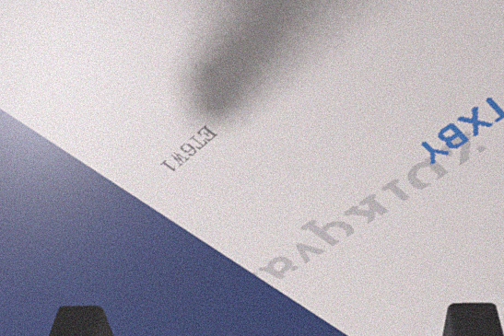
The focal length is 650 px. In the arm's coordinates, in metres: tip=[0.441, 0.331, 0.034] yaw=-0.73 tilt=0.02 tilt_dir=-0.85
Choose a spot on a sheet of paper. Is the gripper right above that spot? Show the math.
Sheet of paper: at (369, 142)
Where the gripper would land: (278, 174)
Offset right in the image ≈ 0.023 m
Offset up in the image ≈ 0.010 m
Image right, in the arm's axes = (cos(yaw), sin(yaw)) = (cos(-0.73), sin(-0.73)) = (0.745, -0.667)
Image up, in the arm's axes = (-sin(yaw), cos(yaw)) = (0.667, 0.745)
Move = offset right × image right + offset up × image up = 0.023 × (0.745, -0.667) + 0.010 × (0.667, 0.745) = (0.024, -0.008) m
Goal = tip + move = (0.441, 0.331) + (0.024, -0.008) = (0.465, 0.323) m
Length of the move = √(0.024² + (-0.008)²) = 0.025 m
Lined up (within 0.02 m)? 0.025 ≥ 0.02, so no
